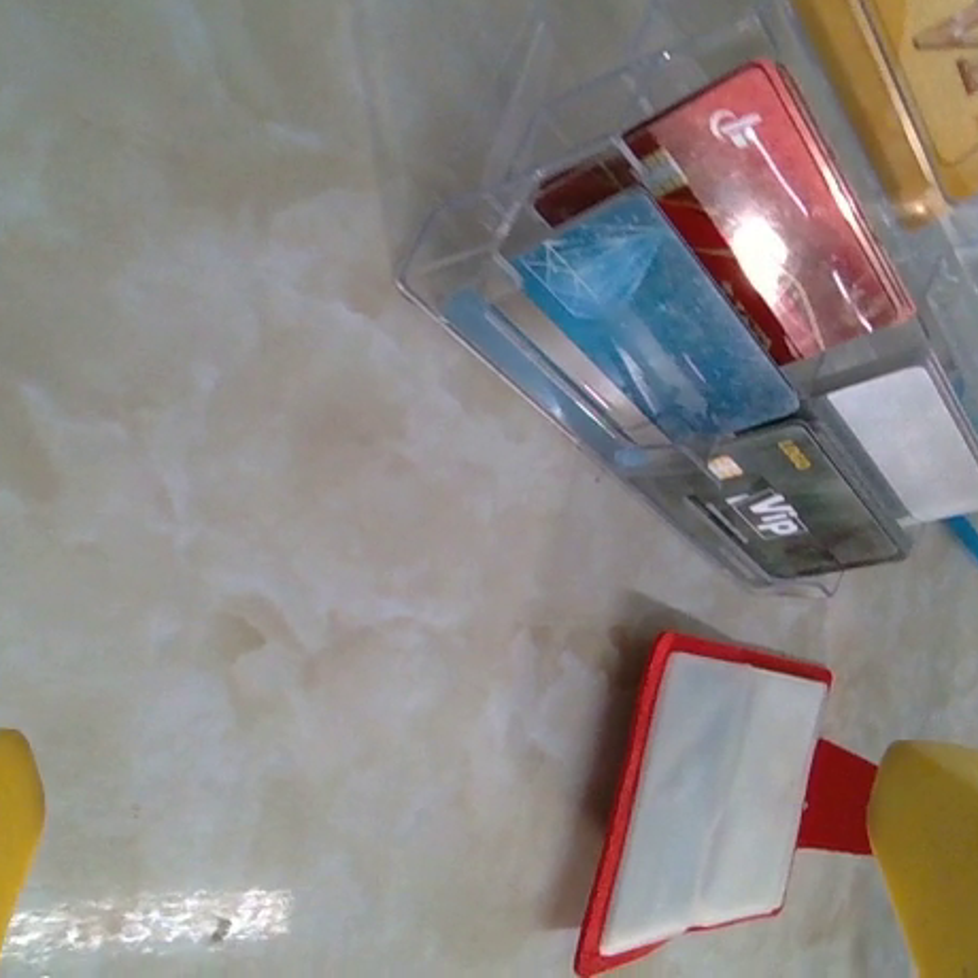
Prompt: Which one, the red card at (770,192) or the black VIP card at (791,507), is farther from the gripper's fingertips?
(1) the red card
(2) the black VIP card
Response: 2

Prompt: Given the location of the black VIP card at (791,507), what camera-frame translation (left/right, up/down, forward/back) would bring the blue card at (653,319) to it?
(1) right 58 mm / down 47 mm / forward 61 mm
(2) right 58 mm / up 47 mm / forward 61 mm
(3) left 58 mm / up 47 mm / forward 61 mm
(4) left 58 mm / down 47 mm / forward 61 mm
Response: 1

